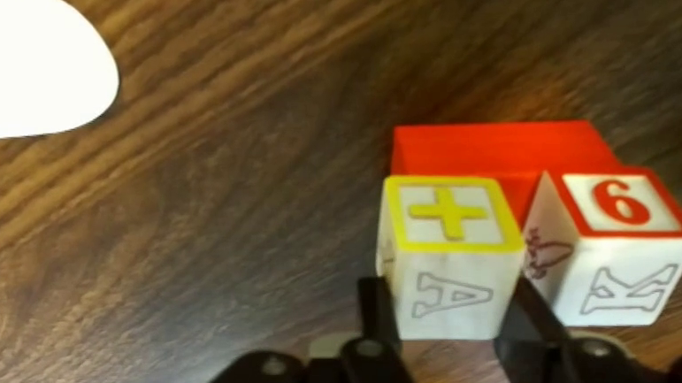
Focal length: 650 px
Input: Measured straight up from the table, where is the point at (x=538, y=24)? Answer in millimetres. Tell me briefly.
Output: It's 0 mm up.
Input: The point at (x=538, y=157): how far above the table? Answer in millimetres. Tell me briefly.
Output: Its height is 22 mm.
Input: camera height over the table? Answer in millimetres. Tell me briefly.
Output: It's 170 mm up.
